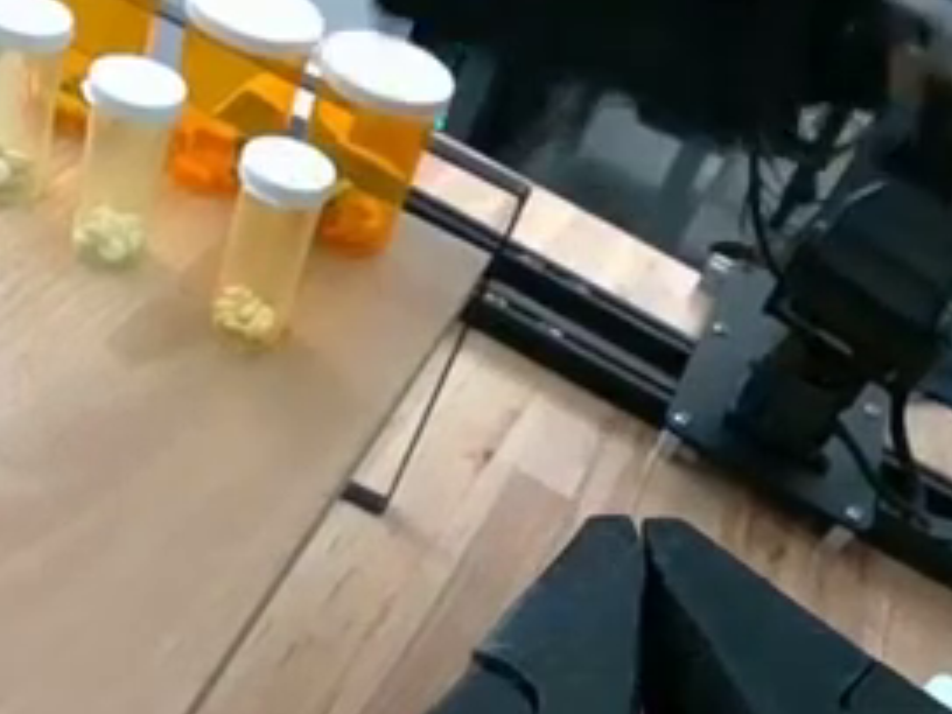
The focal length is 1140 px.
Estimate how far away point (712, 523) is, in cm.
59.8
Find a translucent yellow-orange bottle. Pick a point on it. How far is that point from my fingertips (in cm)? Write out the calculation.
Where the fingertips would meet: pixel (659, 575), depth ≈ 11.0 cm
Translucent yellow-orange bottle: pixel (386, 85), depth ≈ 36.1 cm
Forward = object depth - fingertip depth = 36.1 - 11.0 = 25.1 cm
Right of the fingertips ≈ -6.3 cm
Down from the fingertips ≈ -11.2 cm
Distance = √(forward² + right² + down²) = √(25.1² + (-6.3)² + (-11.2)²) = 28.2 cm
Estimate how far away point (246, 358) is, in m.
0.338
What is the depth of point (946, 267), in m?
0.548
